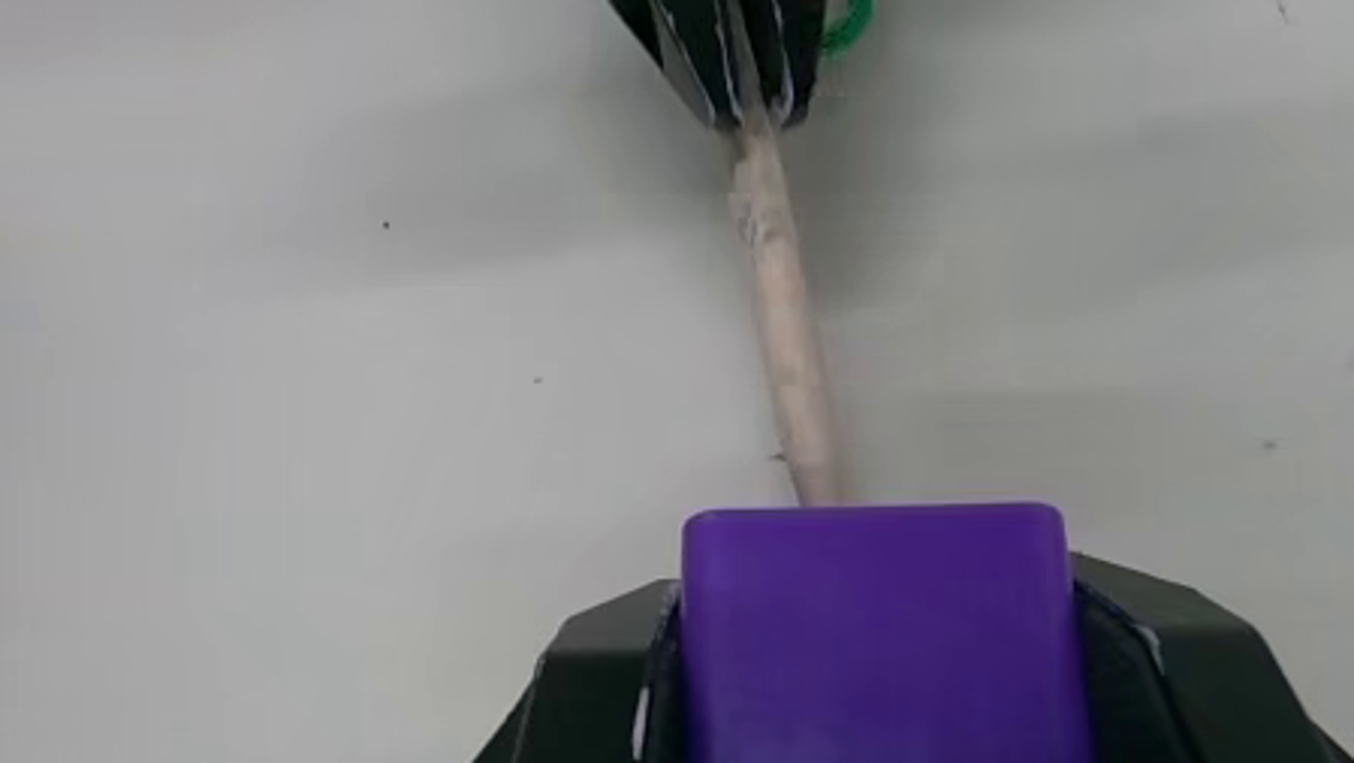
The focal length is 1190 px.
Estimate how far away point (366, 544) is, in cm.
11.9
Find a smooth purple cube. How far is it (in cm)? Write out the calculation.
Position in the image: (894, 695)
Edge pixels: (687, 714), (1088, 703)
Apparent size = sqrt((1088 - 687)^2 + (714 - 703)^2) = 401 px
True size: about 2.7 cm
Distance from the camera = focal length * true size / apparent size = 1190 * 2.7 / 401 = 8.0 cm
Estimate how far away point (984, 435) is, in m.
0.121
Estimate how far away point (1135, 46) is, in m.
0.143
